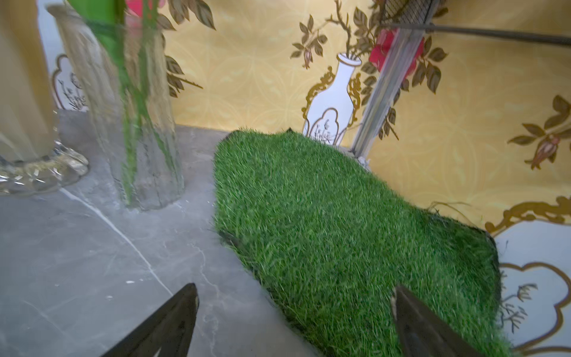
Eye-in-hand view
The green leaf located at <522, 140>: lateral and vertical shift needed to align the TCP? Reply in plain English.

Getting the TCP in line with the green leaf located at <522, 140> takes 30.6cm to the right and 1.2cm up.

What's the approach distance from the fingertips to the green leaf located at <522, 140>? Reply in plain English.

Looking down the gripper's axis, the fingertips are behind the green leaf located at <522, 140> by 20.1cm.

